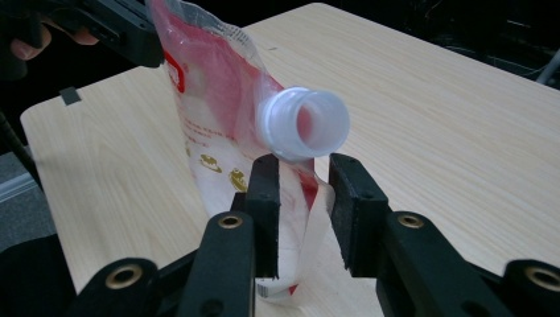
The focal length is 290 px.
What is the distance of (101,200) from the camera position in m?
0.298

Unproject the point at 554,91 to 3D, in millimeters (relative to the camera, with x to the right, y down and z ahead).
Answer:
(382, -93, 397)

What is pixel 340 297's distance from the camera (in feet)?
0.748

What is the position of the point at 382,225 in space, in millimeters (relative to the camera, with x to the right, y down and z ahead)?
(27, 18, 76)

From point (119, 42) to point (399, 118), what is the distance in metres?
0.324

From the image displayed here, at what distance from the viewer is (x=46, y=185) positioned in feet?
1.025

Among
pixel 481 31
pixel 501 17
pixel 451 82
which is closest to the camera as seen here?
pixel 451 82

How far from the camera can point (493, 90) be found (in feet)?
1.326

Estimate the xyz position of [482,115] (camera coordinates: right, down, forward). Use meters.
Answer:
(0.262, -0.055, 0.368)

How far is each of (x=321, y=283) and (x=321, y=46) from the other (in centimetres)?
40.1

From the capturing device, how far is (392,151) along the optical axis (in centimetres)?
33.1

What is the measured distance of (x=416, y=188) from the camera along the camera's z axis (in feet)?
0.972

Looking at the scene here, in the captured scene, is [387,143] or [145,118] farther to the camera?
[145,118]

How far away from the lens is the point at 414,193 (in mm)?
291

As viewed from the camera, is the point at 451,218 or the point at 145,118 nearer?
the point at 451,218

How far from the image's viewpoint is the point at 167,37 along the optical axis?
0.136m

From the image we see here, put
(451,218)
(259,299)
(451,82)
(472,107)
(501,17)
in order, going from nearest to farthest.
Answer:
(259,299) < (451,218) < (472,107) < (451,82) < (501,17)

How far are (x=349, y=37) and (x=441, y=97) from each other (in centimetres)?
20.7

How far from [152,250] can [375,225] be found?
0.239 m

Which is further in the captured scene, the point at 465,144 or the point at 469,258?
the point at 465,144

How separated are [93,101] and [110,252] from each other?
0.849 feet

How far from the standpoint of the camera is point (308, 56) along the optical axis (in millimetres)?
480

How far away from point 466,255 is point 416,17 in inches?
69.72
